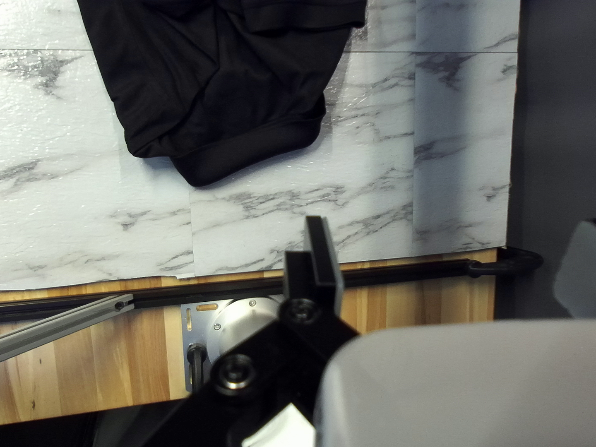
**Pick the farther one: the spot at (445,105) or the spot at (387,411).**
the spot at (445,105)

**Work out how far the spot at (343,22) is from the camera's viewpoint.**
53.8 centimeters

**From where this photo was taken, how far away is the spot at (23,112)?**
46.8 centimeters

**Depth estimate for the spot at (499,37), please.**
61.6 centimeters

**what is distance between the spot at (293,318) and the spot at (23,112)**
49.9 centimeters

